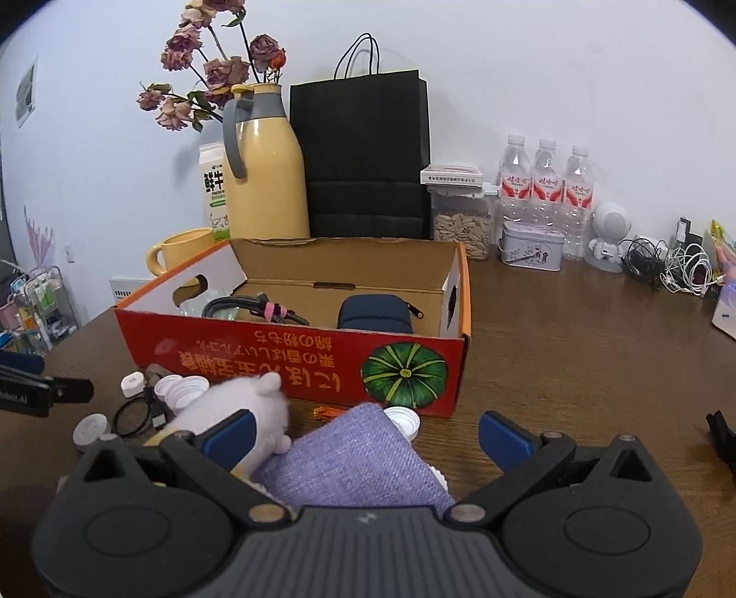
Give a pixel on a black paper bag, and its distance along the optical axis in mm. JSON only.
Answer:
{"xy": [364, 152], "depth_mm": 535}

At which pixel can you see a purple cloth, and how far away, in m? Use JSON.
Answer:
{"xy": [359, 456], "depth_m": 0.181}

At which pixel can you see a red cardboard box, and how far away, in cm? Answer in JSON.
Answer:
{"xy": [299, 364], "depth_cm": 24.3}

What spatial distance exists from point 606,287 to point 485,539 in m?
0.561

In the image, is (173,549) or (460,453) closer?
(173,549)

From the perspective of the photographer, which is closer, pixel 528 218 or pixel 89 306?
pixel 528 218

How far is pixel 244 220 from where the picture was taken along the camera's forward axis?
0.497 m

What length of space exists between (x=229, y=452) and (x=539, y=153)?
671 mm

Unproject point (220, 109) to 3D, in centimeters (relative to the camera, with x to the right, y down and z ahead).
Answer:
(-31.3, -47.3, 56.2)

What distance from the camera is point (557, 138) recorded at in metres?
0.503

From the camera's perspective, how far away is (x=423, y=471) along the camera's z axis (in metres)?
0.167

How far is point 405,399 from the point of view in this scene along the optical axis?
239 mm

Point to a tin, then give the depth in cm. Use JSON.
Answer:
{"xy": [531, 246], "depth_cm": 50.2}

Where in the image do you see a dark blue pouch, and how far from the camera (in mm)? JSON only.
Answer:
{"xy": [374, 312], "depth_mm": 321}

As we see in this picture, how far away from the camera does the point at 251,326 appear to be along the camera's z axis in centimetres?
23.4

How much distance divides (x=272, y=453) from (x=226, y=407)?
1.62 inches

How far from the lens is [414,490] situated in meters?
0.160

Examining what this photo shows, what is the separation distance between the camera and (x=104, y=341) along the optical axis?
1.188 ft

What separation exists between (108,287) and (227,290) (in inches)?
44.62

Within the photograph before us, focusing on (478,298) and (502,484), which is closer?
(502,484)

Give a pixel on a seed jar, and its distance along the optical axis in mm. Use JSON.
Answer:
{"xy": [462, 221], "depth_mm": 526}

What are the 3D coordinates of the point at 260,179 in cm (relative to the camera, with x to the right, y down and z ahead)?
(-16.2, -23.1, 46.3)

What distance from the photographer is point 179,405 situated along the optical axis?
0.238 m
